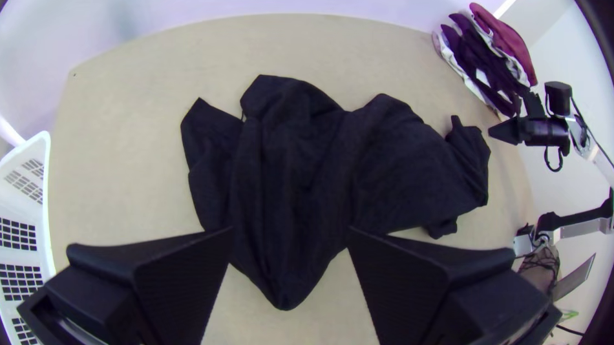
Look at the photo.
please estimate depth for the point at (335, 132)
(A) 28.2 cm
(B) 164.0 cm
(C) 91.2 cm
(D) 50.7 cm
(A) 28.2 cm

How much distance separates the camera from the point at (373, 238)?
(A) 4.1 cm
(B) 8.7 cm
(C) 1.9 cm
(B) 8.7 cm

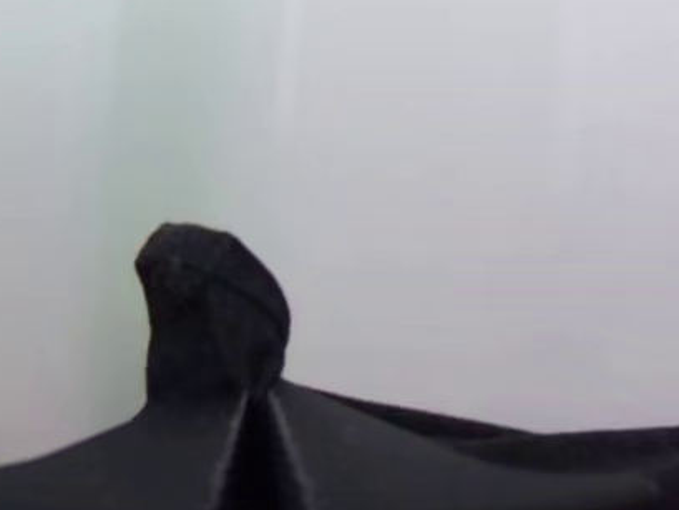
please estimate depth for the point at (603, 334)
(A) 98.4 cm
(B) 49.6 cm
(B) 49.6 cm

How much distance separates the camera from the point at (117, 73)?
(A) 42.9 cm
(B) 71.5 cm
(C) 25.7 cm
(A) 42.9 cm

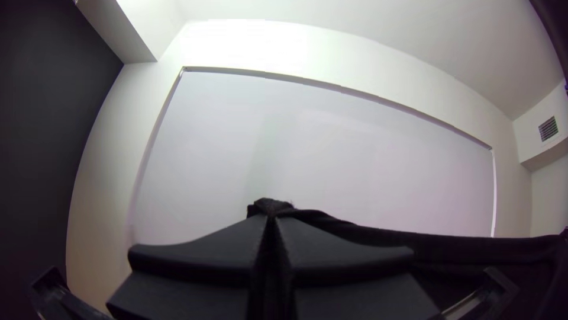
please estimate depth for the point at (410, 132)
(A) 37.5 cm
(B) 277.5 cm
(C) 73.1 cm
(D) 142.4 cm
(C) 73.1 cm

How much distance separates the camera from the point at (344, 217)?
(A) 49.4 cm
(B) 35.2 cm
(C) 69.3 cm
(C) 69.3 cm

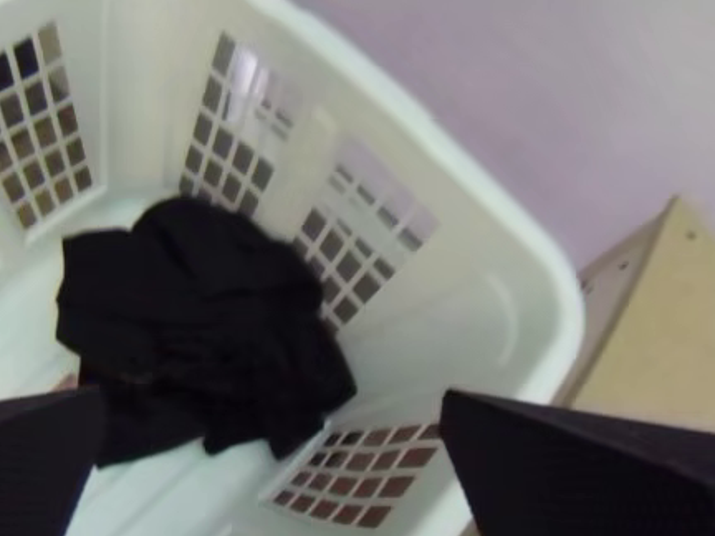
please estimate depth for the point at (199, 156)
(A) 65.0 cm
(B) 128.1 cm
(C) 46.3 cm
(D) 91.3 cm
(C) 46.3 cm

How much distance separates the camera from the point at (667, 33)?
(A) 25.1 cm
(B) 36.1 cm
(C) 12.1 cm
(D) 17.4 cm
(B) 36.1 cm

